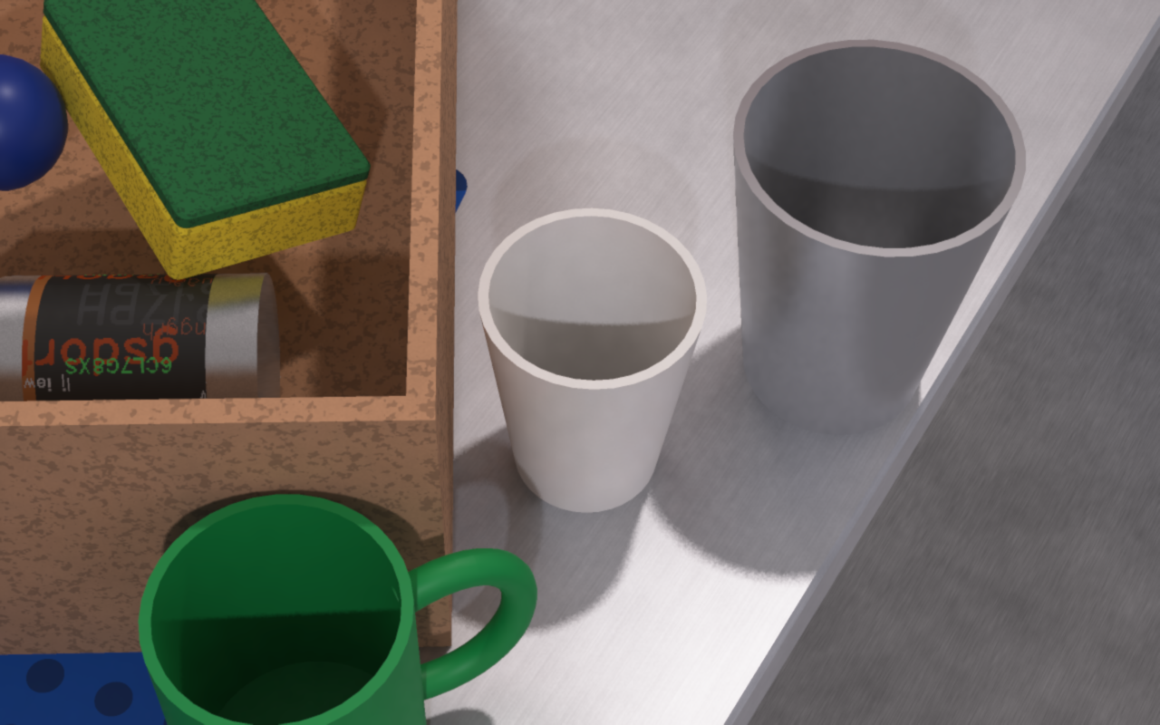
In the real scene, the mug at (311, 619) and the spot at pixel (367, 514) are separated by 5.0 cm, point to point.
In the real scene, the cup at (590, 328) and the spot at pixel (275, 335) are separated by 10.1 cm, point to point.
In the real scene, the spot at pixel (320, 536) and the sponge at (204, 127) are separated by 14.8 cm, point to point.
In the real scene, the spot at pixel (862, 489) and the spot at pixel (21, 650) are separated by 26.1 cm, point to point.
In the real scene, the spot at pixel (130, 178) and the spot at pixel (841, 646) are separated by 104.0 cm, point to point.
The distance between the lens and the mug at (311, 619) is 53.3 cm.
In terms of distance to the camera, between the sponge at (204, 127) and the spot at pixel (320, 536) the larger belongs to the sponge at (204, 127).
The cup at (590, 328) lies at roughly 59.0 cm from the camera.
